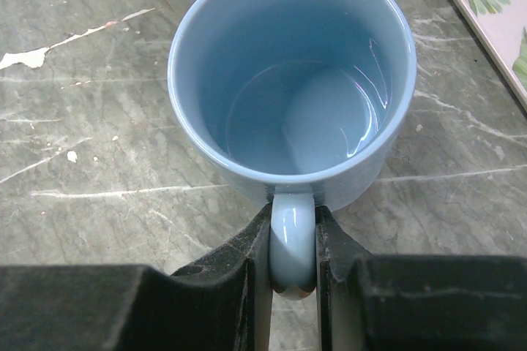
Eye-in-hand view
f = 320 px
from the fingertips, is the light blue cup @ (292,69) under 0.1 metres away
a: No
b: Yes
b
